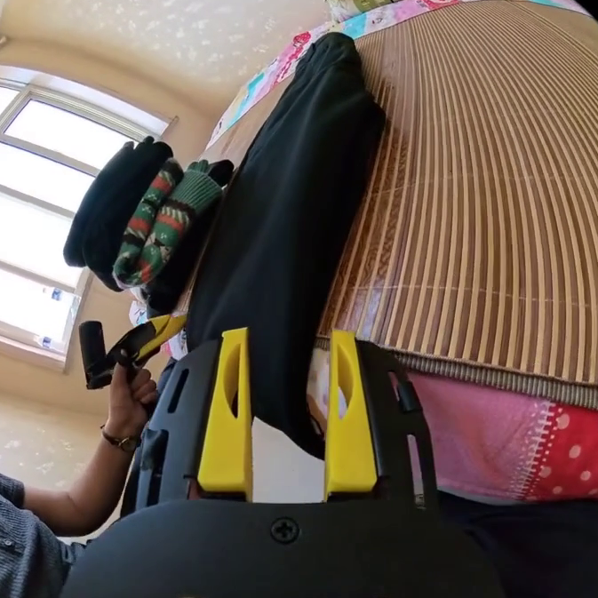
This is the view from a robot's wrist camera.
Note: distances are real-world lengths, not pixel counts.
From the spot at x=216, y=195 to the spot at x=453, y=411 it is 55.1 centimetres.
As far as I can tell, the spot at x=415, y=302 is 15.7 centimetres from the camera.
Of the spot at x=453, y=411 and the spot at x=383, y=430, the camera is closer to the spot at x=383, y=430.
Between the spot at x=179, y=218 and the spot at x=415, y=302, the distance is 45.8 centimetres.
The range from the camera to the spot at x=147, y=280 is 41.8 centimetres.
